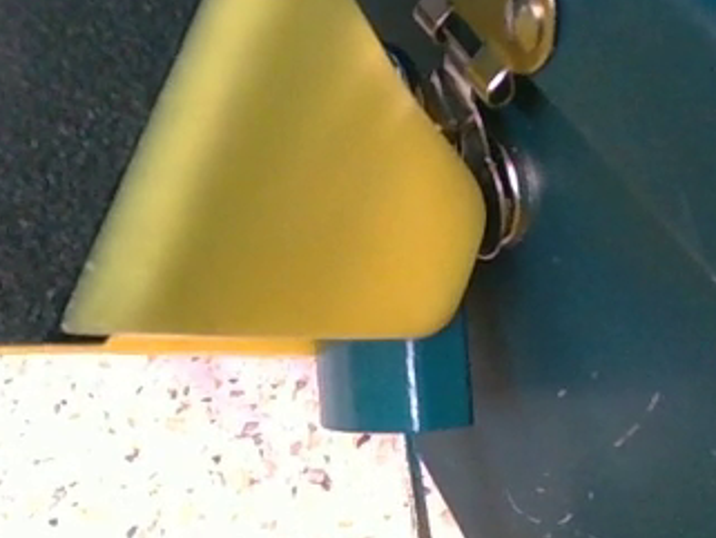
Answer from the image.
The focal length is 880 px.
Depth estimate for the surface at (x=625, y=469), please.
86 mm

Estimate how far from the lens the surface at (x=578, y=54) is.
73 mm

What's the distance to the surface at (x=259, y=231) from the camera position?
69 mm

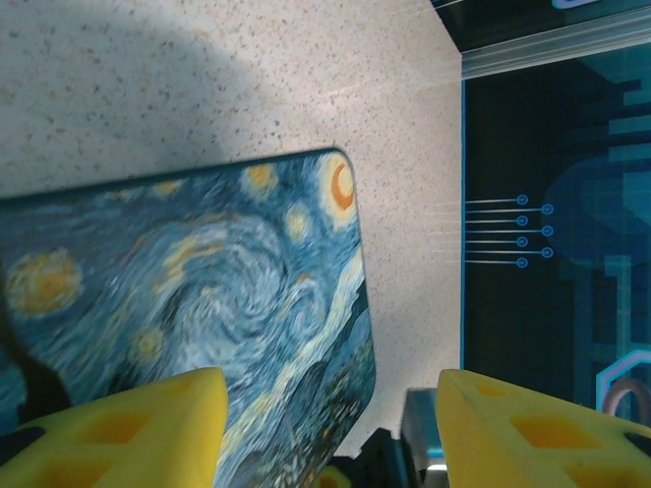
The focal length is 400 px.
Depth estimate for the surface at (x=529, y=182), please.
686 mm

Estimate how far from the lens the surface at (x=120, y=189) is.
90 mm

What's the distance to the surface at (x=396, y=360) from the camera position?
430 mm

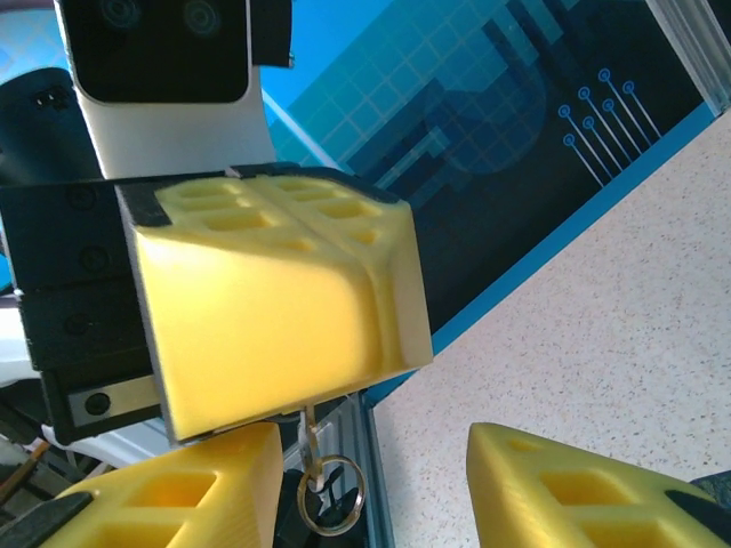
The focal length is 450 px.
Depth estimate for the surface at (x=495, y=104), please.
650 mm

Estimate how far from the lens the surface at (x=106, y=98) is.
107 mm

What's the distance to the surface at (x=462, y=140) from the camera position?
663 mm

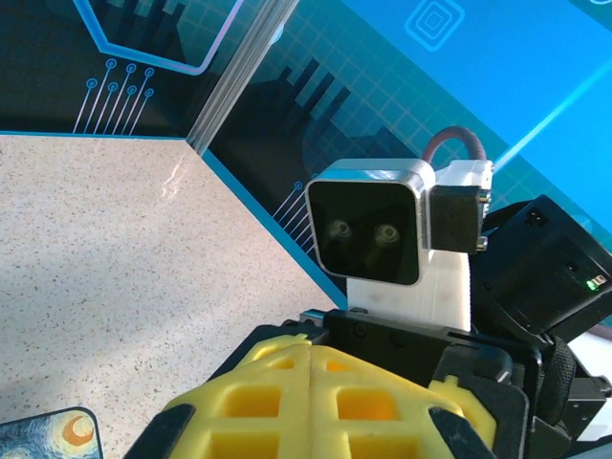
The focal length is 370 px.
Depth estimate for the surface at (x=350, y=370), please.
76 mm

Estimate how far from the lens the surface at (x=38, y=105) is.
543 mm

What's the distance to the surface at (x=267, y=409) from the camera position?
71 mm

